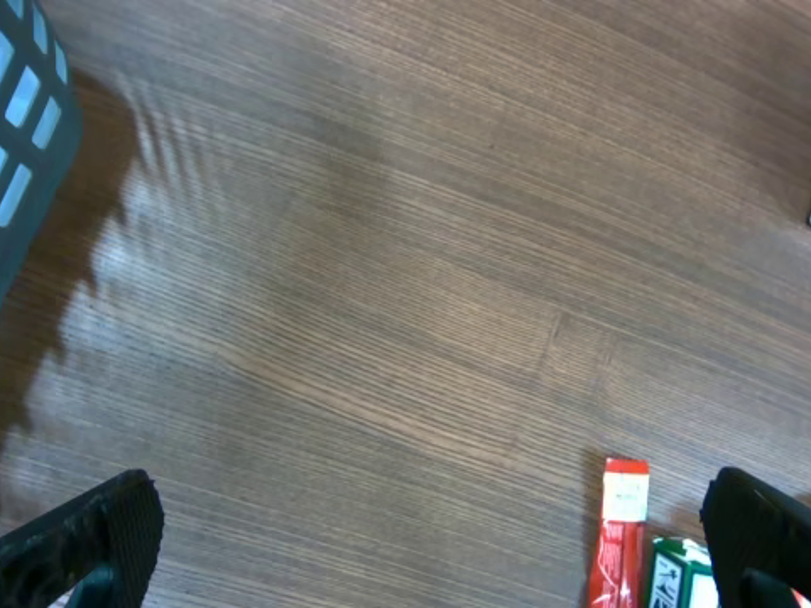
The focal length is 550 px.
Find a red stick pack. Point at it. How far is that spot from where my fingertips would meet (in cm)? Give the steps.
Where the fingertips would meet: pixel (430, 499), depth ≈ 9.5 cm
Red stick pack: pixel (620, 548), depth ≈ 29.9 cm
Forward = object depth - fingertip depth = 29.9 - 9.5 = 20.4 cm
Right of the fingertips ≈ 10.2 cm
Down from the fingertips ≈ 9.9 cm
Straight-line distance = √(forward² + right² + down²) = √(20.4² + 10.2² + 9.9²) = 24.9 cm
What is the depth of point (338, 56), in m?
0.31
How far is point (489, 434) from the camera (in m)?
0.30
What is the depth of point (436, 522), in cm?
29.0
